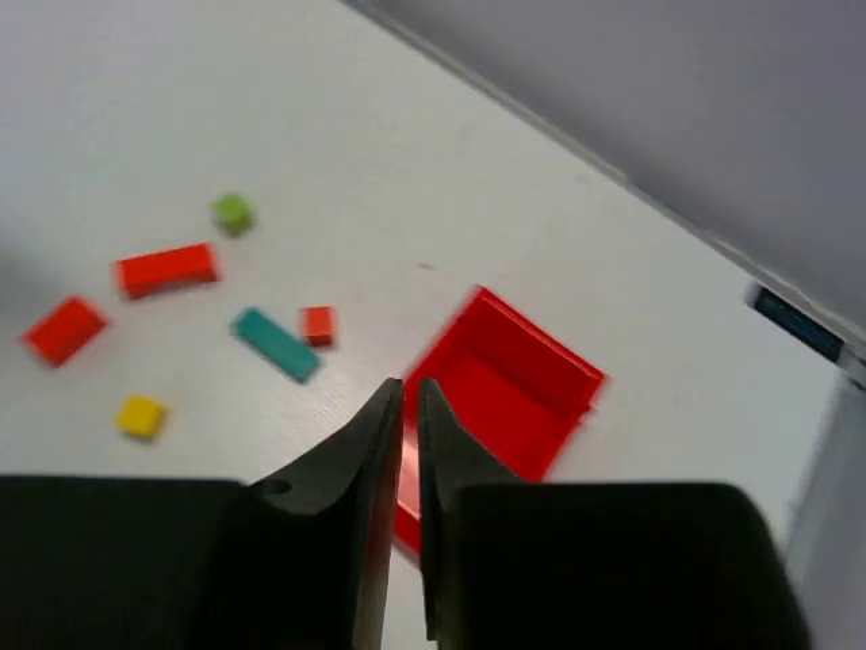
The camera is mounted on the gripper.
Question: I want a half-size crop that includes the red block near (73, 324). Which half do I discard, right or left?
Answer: right

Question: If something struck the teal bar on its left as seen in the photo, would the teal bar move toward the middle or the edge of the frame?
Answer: the middle

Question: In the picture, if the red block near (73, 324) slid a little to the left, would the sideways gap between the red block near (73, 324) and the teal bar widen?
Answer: yes

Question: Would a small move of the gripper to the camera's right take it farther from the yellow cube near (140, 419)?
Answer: yes

